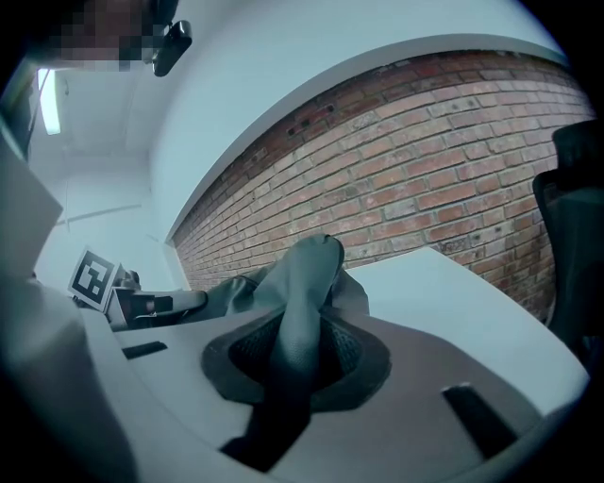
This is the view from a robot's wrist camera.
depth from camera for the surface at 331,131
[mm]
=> 461 millimetres
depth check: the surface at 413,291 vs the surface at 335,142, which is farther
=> The surface at 335,142
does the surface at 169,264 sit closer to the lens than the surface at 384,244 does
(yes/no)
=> No
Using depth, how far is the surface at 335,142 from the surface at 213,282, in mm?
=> 1487 millimetres
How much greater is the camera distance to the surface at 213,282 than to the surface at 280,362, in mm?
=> 1162 millimetres
